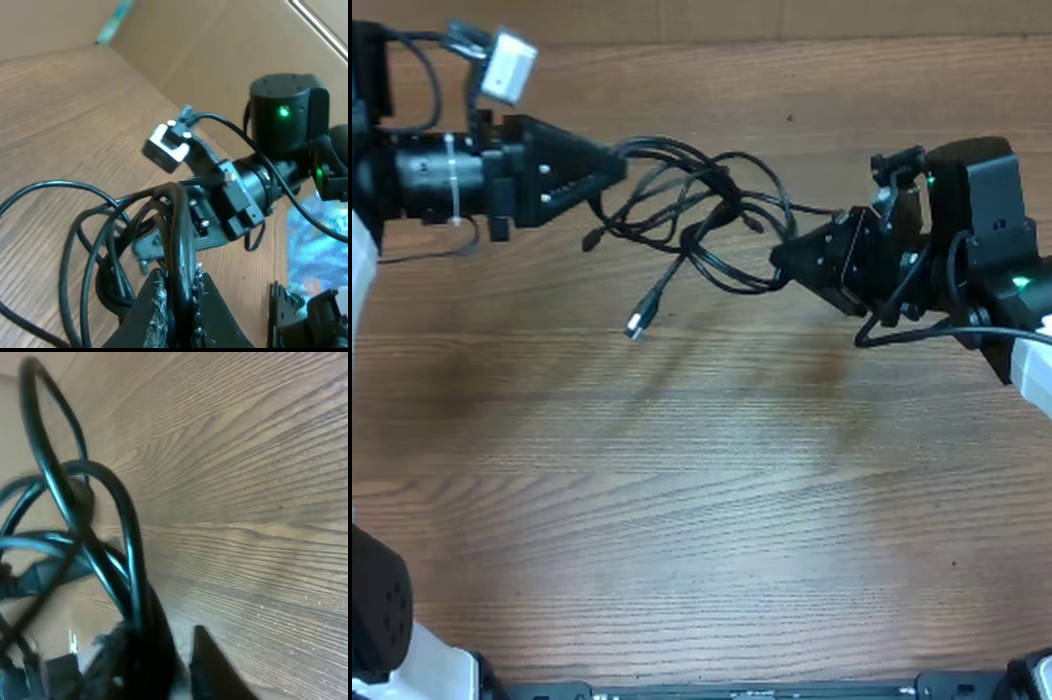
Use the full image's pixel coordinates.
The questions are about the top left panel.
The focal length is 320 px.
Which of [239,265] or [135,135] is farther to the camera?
[135,135]

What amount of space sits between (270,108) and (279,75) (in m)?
0.05

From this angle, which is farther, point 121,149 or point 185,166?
point 185,166

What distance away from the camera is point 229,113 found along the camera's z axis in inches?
38.76

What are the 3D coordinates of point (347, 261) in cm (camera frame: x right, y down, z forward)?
(63.5, 32.0, 112.0)

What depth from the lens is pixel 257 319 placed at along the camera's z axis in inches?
24.29

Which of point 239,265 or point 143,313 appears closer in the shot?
point 143,313

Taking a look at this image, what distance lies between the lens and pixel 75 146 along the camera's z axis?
0.61m

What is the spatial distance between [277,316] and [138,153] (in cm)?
45.2

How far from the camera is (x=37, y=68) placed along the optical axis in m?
0.69

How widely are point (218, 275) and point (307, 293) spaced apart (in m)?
0.80

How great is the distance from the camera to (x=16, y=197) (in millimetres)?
459

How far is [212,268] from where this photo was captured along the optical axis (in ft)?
2.07

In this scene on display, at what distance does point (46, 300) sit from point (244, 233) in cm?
27.8

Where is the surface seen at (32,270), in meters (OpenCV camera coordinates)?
(-0.183, 0.125, 0.412)

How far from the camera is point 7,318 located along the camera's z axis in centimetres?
36.0

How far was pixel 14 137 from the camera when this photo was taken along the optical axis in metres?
0.53
